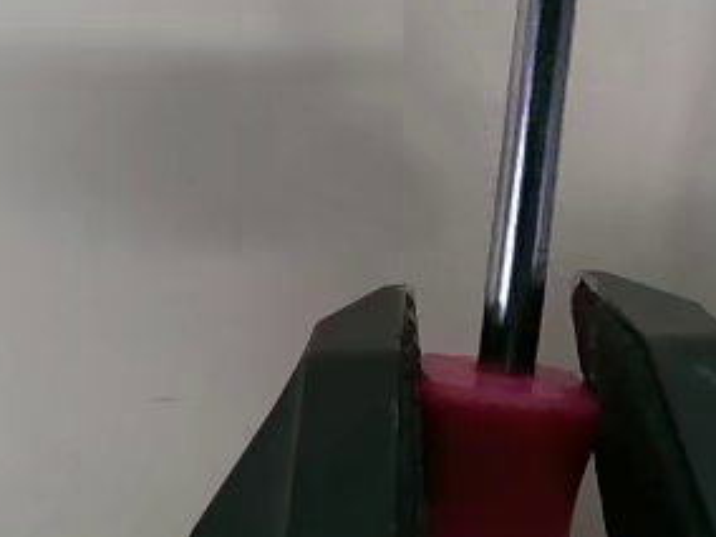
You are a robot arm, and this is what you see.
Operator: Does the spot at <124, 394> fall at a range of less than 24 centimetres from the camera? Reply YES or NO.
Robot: YES
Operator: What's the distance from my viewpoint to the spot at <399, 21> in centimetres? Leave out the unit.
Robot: 12
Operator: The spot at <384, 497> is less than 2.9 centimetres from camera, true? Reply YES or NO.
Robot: NO
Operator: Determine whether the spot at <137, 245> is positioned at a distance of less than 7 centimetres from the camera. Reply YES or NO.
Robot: NO
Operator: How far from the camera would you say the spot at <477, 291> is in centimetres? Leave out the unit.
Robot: 12
